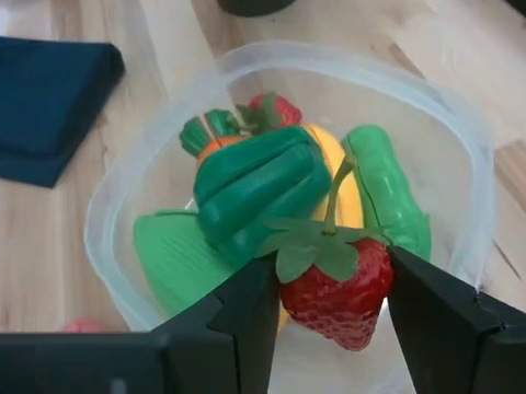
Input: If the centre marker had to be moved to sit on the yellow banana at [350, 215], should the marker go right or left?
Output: right
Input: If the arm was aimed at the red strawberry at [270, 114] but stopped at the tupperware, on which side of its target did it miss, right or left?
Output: right
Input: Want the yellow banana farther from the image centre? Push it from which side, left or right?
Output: left
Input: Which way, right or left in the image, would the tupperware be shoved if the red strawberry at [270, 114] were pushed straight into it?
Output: right
